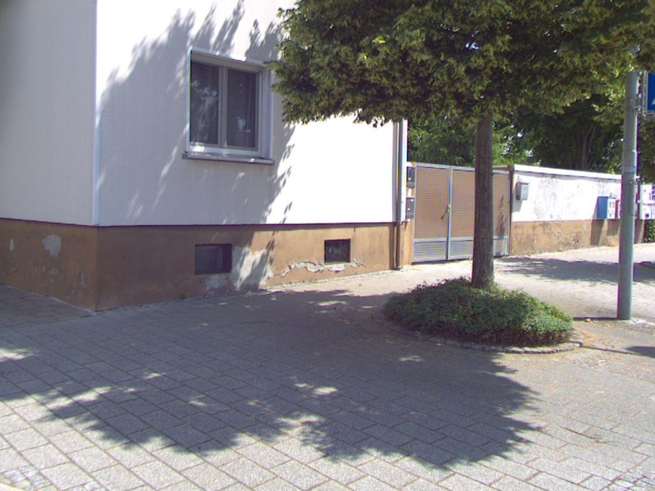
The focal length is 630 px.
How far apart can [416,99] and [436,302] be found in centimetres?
216

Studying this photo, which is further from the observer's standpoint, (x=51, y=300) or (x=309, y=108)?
(x=51, y=300)

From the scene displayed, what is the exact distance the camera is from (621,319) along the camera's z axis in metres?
8.29

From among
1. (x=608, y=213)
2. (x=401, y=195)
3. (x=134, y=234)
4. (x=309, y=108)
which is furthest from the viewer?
(x=608, y=213)

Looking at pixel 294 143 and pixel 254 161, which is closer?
pixel 254 161

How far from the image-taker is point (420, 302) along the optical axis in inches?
277

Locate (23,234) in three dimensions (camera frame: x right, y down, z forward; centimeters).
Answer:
(-438, -15, 871)

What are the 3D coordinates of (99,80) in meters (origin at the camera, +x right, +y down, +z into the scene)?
(-2.64, -1.84, 7.00)

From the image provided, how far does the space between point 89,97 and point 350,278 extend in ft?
15.7

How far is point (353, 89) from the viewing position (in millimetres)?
5585

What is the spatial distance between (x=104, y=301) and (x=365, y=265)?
189 inches

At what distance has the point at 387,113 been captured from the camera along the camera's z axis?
23.2 feet

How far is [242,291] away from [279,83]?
302 cm

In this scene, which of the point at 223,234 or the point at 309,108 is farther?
the point at 223,234

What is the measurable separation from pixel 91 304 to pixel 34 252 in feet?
6.02

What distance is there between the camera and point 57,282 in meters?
7.94

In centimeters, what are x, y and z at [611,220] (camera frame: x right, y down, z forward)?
(787, -70, 1881)

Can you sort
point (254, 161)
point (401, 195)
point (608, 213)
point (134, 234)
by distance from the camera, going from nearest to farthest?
point (134, 234) < point (254, 161) < point (401, 195) < point (608, 213)

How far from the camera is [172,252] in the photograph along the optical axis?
26.0 feet

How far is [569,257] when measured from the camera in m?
14.6

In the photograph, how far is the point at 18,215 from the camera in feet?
28.7

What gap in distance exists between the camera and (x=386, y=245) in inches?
441

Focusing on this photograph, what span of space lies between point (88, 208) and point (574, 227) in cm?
1346
